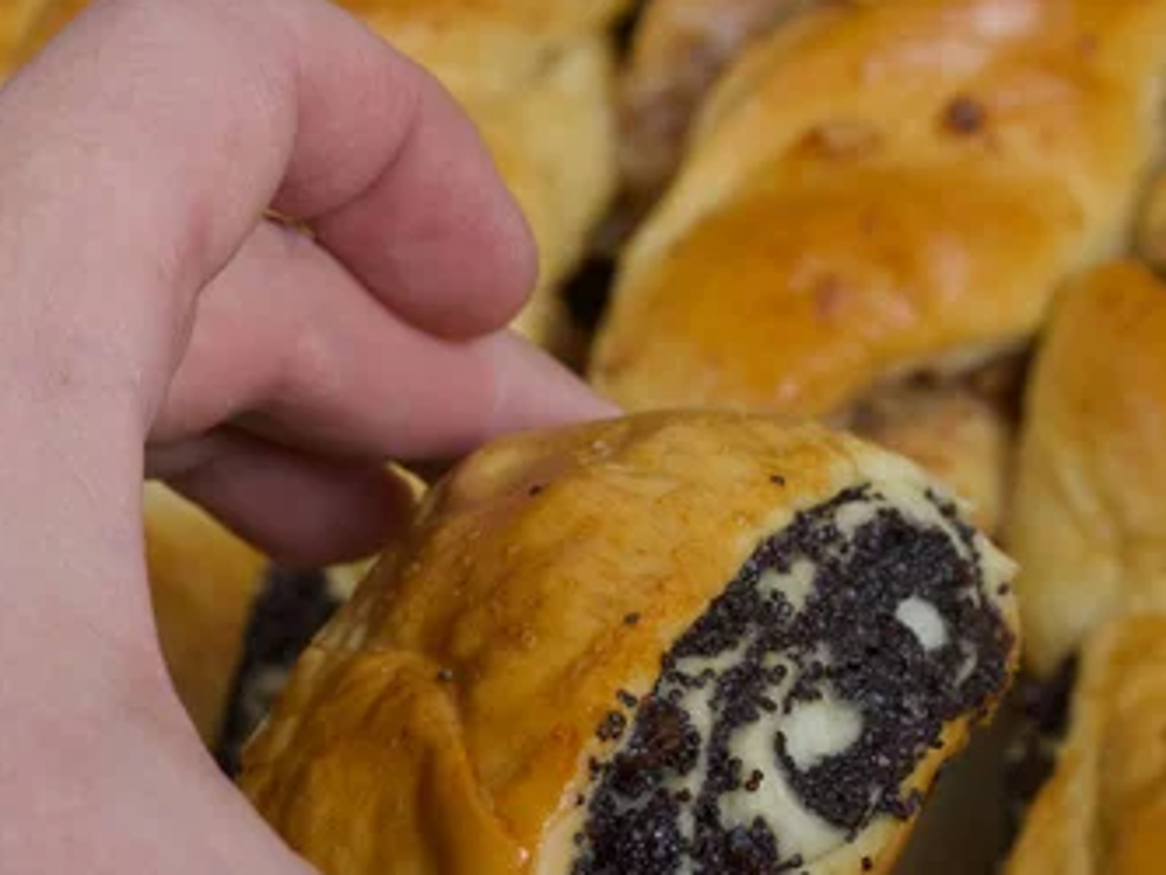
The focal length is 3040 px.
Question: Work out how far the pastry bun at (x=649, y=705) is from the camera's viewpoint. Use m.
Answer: 0.279 metres

